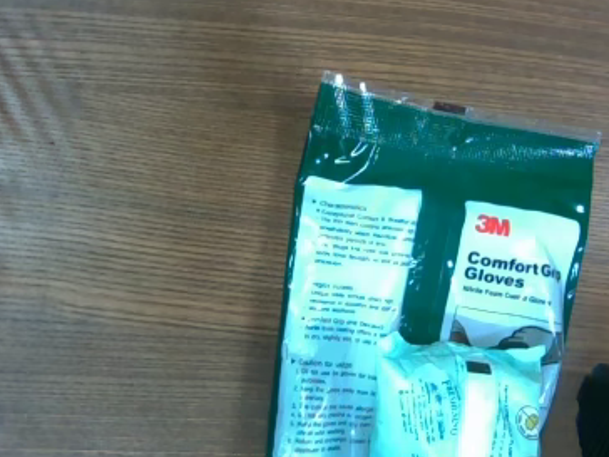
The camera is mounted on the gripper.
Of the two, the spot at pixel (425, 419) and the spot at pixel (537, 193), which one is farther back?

the spot at pixel (537, 193)

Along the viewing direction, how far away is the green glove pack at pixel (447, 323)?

9.5 inches

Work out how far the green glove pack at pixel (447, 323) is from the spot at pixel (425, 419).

1.9 inches

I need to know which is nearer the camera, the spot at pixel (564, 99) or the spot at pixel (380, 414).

the spot at pixel (380, 414)

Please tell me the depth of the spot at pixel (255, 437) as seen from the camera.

9.6 inches

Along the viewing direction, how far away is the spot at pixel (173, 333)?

9.4 inches

